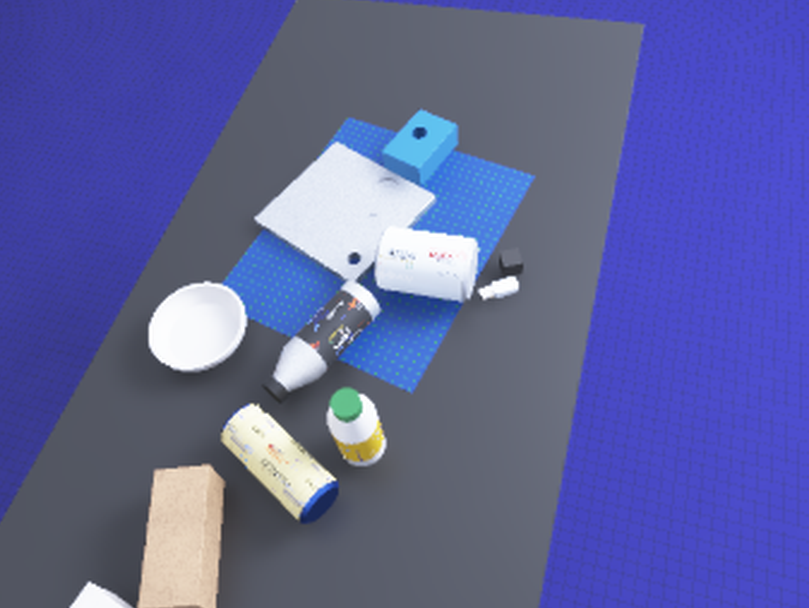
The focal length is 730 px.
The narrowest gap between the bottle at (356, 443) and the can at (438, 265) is 15.6 centimeters.
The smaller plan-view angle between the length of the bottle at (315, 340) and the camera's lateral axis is 50°.
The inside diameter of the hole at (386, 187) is 3.4 centimeters.
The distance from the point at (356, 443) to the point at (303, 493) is 7.0 centimeters.
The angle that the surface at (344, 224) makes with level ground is 0°.
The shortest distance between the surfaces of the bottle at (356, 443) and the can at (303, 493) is 2.5 centimeters.
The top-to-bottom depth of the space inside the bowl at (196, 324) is 2.2 centimeters.
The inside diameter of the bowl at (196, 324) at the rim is 11.0 centimeters.
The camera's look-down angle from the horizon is 58°.
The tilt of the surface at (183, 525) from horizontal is 0°.
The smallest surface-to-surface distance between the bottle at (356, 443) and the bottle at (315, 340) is 6.1 centimeters.
